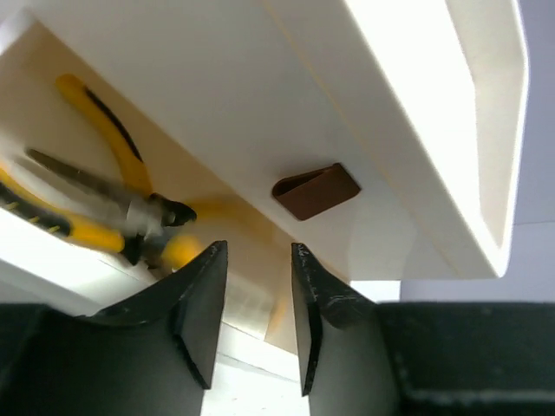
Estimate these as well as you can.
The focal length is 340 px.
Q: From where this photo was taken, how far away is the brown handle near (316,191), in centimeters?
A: 14.9 centimeters
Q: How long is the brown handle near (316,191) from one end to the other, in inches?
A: 1.3 inches
